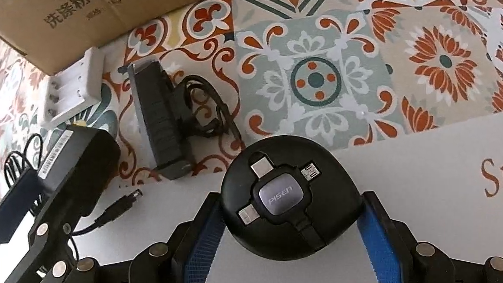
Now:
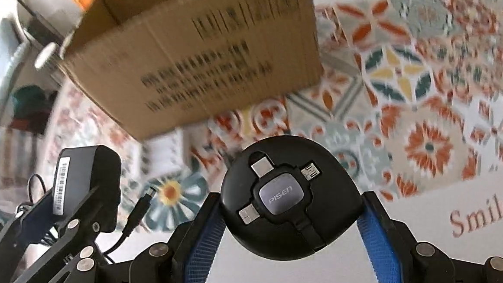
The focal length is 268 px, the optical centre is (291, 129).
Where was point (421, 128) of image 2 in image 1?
[431, 34]
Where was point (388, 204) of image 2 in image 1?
[391, 143]
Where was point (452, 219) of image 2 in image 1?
[483, 171]
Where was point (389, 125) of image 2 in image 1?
[384, 26]
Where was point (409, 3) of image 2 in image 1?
out of view
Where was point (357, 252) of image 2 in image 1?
hidden
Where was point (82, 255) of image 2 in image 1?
on the gripper
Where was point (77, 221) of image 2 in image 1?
on the gripper
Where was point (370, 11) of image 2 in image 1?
out of view
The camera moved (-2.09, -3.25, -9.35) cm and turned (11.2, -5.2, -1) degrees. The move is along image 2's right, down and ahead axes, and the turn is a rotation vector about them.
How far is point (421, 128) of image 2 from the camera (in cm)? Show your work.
Match in image 1: (431, 34)
Lens distortion: too large to triangulate
Estimated depth ≈ 25.6 cm
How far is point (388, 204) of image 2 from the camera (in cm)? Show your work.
Match in image 1: (391, 143)
Lens distortion: too large to triangulate
Estimated depth ≈ 22.7 cm
